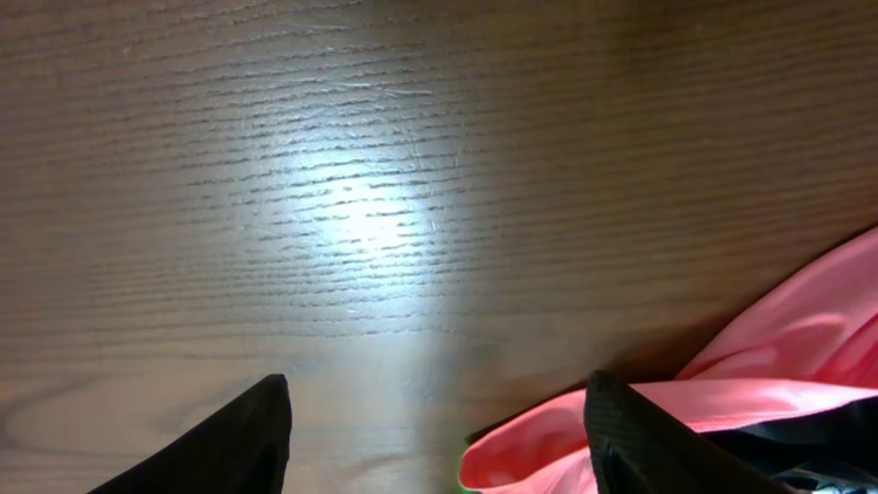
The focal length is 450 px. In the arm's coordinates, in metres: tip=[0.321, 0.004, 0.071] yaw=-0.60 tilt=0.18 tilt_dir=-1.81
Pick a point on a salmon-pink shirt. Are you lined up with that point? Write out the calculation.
Salmon-pink shirt: at (782, 362)
Spot straight below the gripper: (421, 211)
Error right in the image ~ 0.149 m
Error up in the image ~ -0.060 m
Image right, in the arm's axes = (cos(yaw), sin(yaw)) = (cos(-0.60), sin(-0.60)) = (0.825, -0.565)
Image up, in the arm's axes = (-sin(yaw), cos(yaw)) = (0.565, 0.825)
Move = error right * image right + error up * image up = 0.149 * (0.825, -0.565) + (-0.060) * (0.565, 0.825) = (0.089, -0.134) m
Target = tip + move = (0.321, 0.004) + (0.089, -0.134) = (0.410, -0.130) m
Length of the move = sqrt(0.089**2 + (-0.134)**2) = 0.161 m
Lined up (within 0.02 m)? 0.161 >= 0.02, so no
